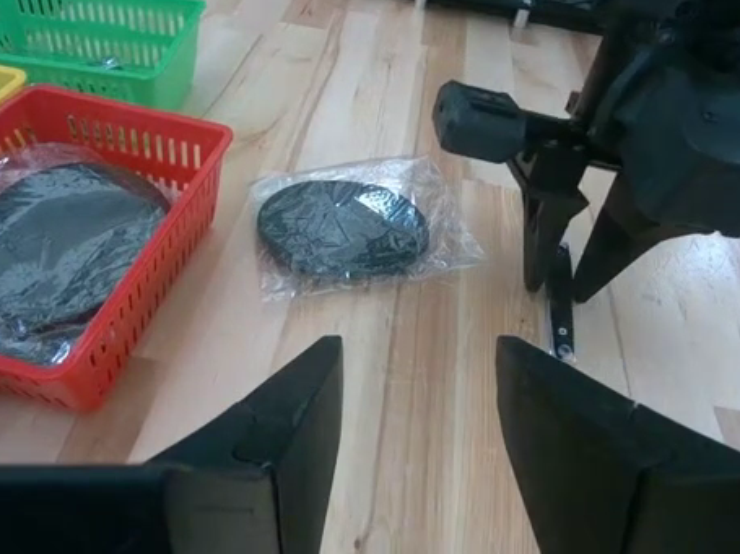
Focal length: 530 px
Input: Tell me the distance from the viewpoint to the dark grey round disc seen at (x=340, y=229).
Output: ~29.8 cm.
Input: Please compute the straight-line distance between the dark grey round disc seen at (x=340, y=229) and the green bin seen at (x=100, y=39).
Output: ~25.0 cm.
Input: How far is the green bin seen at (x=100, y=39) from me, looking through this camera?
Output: ~38.4 cm.
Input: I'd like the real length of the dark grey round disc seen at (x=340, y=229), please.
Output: ~9.8 cm.
